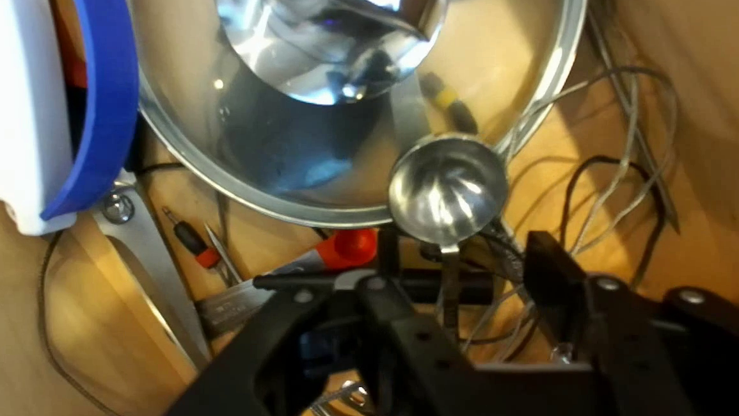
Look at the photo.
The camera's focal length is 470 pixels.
1. How far away from the viewer does the surface at 144,382 sit (m)? Tell me briefly.
About 0.204 m.
2. Give me the range from the camera to the silver ladle @ 448,189. Report lengths in m. Tell me briefly.
The camera is 0.175 m from the silver ladle @ 448,189.
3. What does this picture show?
It shows a cluttered wooden surface seen from above, with a metal ladle, a glass lid with a metal rim, scissors, cables and small tools, and your black gripper at the bottom.
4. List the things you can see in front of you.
Ladle, glass lid, scissors, cables, small screwdriver, red-and-grey tool.
5. Could you check which is nearer to the camera, the surface at 689,160 or the surface at 254,369? Tell me briefly.
The surface at 254,369 is closest.
